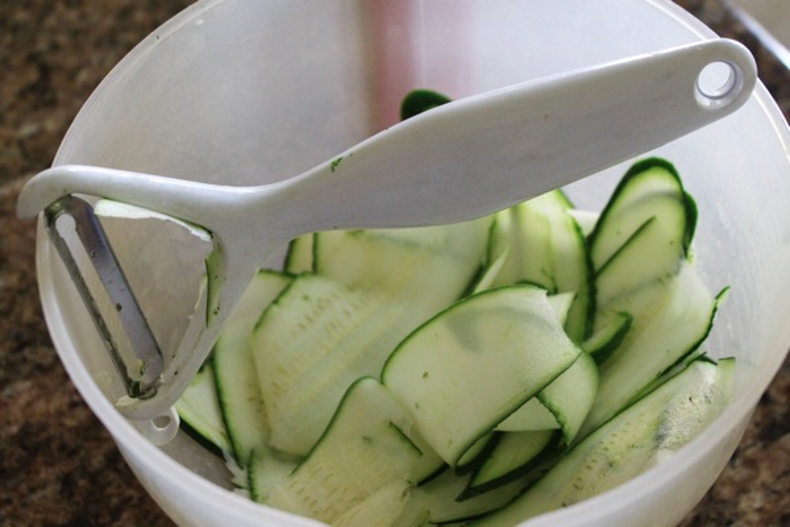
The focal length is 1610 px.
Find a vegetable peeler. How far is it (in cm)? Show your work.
Pixel: (386, 186)
Edge pixels: (80, 291), (755, 65)
Size in the image = √((755 - 80)² + (291 - 65)²) = 712 px
Real size ≈ 15.5 cm
Distance from the camera = focal length × real size / size in the image = 1610 × 15.5 / 712 = 35.0 cm
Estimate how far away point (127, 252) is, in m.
0.43
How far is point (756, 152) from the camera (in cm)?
40.8
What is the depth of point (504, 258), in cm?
43.8
